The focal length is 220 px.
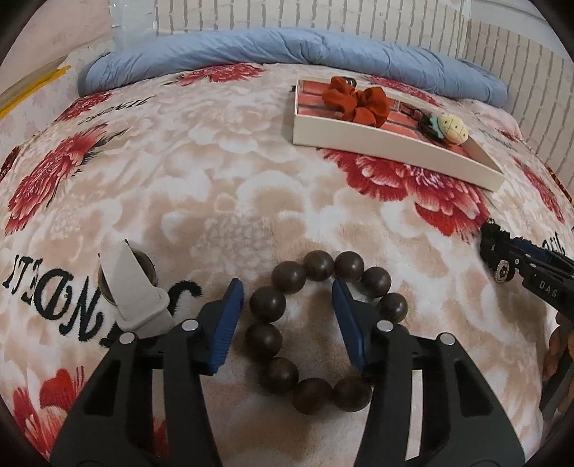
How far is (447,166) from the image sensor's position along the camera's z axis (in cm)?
21.4

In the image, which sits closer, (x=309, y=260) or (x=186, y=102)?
(x=309, y=260)

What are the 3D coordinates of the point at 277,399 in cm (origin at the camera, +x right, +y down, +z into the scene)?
(-0.5, 8.3, 8.4)

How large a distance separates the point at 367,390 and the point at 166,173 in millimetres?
222

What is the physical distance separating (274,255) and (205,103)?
0.302 m

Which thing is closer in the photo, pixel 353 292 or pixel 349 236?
pixel 353 292

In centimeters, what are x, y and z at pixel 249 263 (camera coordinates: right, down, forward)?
(-2.3, 2.1, 13.5)

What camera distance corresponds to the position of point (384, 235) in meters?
0.157

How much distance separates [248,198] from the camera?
0.560ft

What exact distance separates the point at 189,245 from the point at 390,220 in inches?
6.06

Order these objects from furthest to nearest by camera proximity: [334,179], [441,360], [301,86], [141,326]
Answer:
[301,86] → [334,179] → [141,326] → [441,360]

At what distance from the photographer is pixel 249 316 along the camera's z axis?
113mm

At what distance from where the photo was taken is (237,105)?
300 millimetres

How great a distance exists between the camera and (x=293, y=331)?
4.32 inches

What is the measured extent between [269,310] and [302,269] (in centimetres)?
3.0

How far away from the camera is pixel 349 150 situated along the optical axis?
221 mm

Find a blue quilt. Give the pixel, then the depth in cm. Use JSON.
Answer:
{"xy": [287, 50], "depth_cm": 56.9}

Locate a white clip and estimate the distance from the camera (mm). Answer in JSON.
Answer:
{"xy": [133, 287], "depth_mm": 80}

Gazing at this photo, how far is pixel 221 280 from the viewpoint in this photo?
0.413ft
